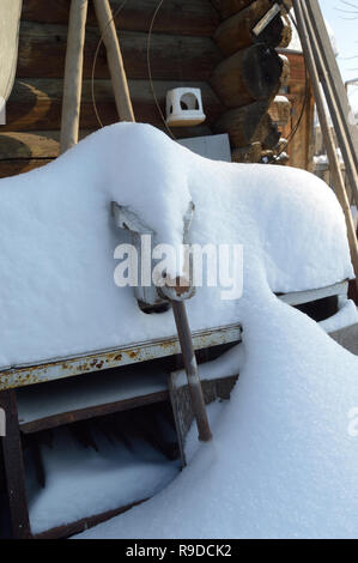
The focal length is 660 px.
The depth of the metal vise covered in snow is 1.59 metres.
